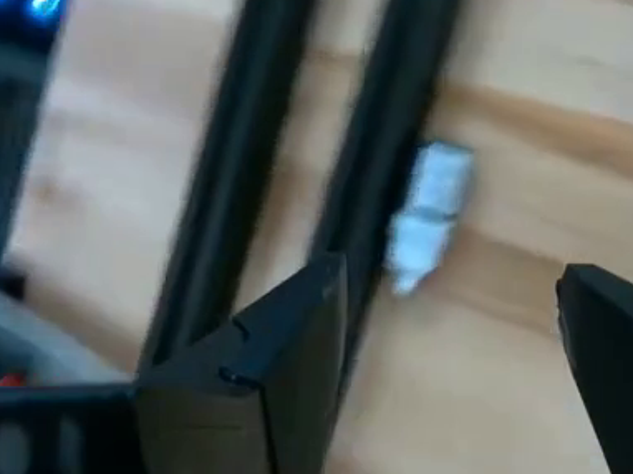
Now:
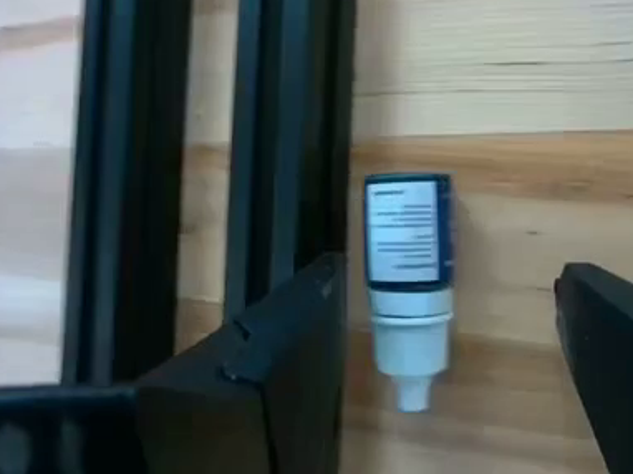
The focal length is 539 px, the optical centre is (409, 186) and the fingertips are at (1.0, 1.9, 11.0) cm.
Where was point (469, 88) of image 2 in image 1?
[540, 65]
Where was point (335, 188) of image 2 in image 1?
[426, 110]
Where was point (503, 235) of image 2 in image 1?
[527, 176]
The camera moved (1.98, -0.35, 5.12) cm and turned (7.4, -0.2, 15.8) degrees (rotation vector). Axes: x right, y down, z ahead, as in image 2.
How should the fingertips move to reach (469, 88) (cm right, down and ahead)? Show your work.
Match in image 1: (540, 65)
Lens distortion: small
Corrected for the turn = (540, 65) rotated by (-7.4, 0.2, -15.8) degrees = (511, 105)
Disparity in x = 511 - 469 = 42 px
Pixels from centre = 511 - 409 = 102 px
Depth = (focal length * move right - pixels from centre * move ahead) / disparity = (539 * 1.98 - 102 * 5.12) / 42 = (1067.22 - 522.24) / 42 = 544.98 / 42 = 13.0 cm
Right of the camera = (x - centre x) * depth / focal length = (469 - 409) * 13.0 / 539 = 1.4 cm
Down from the camera = (y - centre y) * depth / focal length = (88 - 186) * 13.0 / 539 = -2.4 cm
Offset = (right, down, depth) - fingertips = (1.4, -2.4, 13.0) - (1.0, 1.9, 11.0) = (0.4, -4.3, 2.0) cm
Would closing now pinch that exact spot? no
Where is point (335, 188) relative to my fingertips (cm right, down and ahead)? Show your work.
Match in image 1: (426, 110)
Lens distortion: small
Corrected for the turn = (426, 110) rotated by (-7.4, 0.2, -15.8) degrees = (416, 177)
Disparity in x = 416 - 335 = 81 px
Pixels from centre = 416 - 409 = 7 px
Depth = (focal length * move right - pixels from centre * move ahead) / disparity = (539 * 1.98 - 7 * 5.12) / 81 = (1067.22 - 35.84) / 81 = 1031.38 / 81 = 12.7 cm
Right of the camera = (x - centre x) * depth / focal length = (335 - 409) * 12.7 / 539 = -1.7 cm
Down from the camera = (y - centre y) * depth / focal length = (188 - 186) * 12.7 / 539 = 0.0 cm
Offset = (right, down, depth) - fingertips = (-1.7, 0.0, 12.7) - (1.0, 1.9, 11.0) = (-2.7, -1.9, 1.7) cm
Would closing now pinch that exact spot? no
